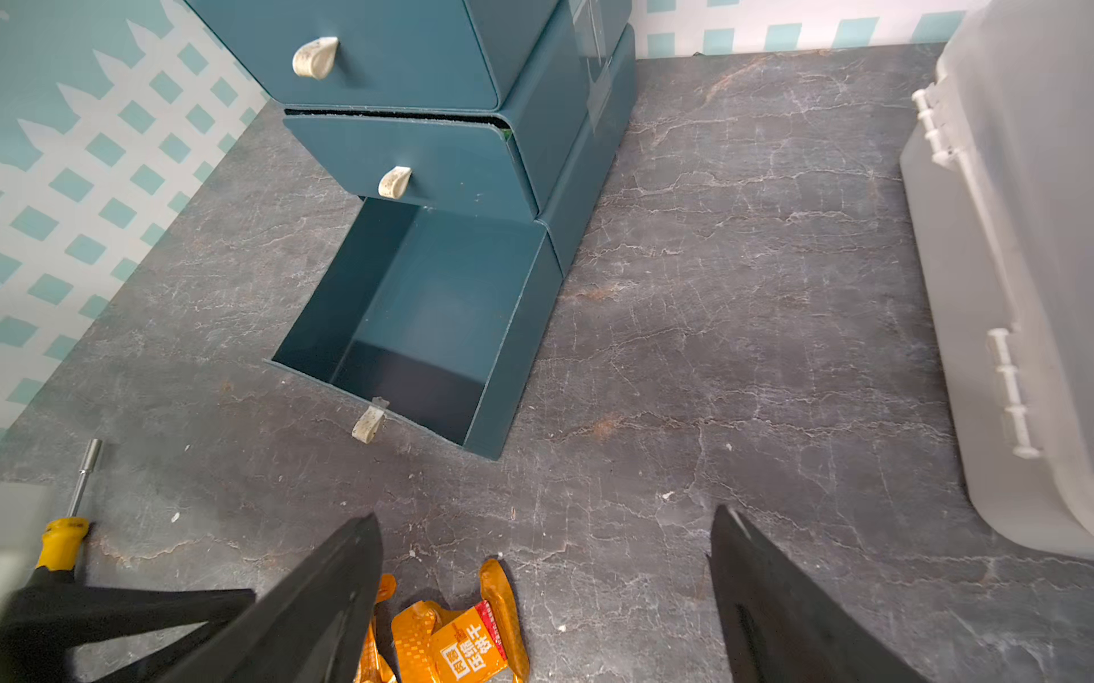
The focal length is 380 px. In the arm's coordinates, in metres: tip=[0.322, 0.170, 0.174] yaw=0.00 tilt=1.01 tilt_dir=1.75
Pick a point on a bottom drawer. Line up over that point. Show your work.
Bottom drawer: pixel (419, 325)
Where the gripper would land: (613, 562)
Offset right in the image ~ -0.158 m
Offset up in the image ~ 0.173 m
Image right, in the arm's axes = (cos(yaw), sin(yaw)) = (cos(0.00), sin(0.00)) = (1.000, 0.000)
Image up, in the arm's axes = (-sin(yaw), cos(yaw)) = (0.000, 1.000)
Move = offset right * image right + offset up * image up = -0.158 * (1.000, 0.000) + 0.173 * (0.000, 1.000) = (-0.158, 0.173) m
New position = tip + move = (0.322, 0.170) + (-0.158, 0.173) = (0.164, 0.343) m
Length of the move = sqrt((-0.158)**2 + 0.173**2) = 0.234 m
Lined up before the move (within 0.02 m)? 0.234 >= 0.02, so no
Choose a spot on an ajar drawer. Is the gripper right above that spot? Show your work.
Ajar drawer: pixel (461, 157)
Where the gripper would land: (613, 562)
Offset right in the image ~ -0.060 m
Offset up in the image ~ 0.198 m
Image right, in the arm's axes = (cos(yaw), sin(yaw)) = (cos(0.00), sin(0.00)) = (1.000, 0.000)
Image up, in the arm's axes = (-sin(yaw), cos(yaw)) = (0.000, 1.000)
Move = offset right * image right + offset up * image up = -0.060 * (1.000, 0.000) + 0.198 * (0.000, 1.000) = (-0.060, 0.198) m
New position = tip + move = (0.322, 0.170) + (-0.060, 0.198) = (0.262, 0.368) m
Length of the move = sqrt((-0.060)**2 + 0.198**2) = 0.207 m
Lined up (within 0.02 m)? 0.207 >= 0.02, so no
